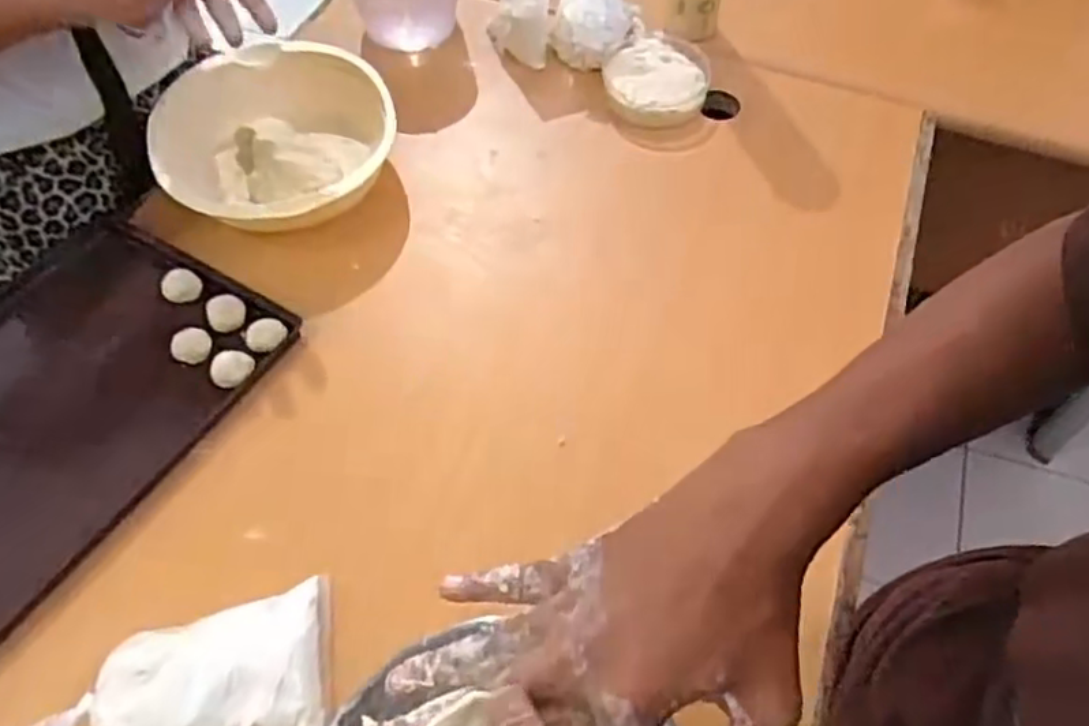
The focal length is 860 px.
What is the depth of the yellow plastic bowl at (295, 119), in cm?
85.1
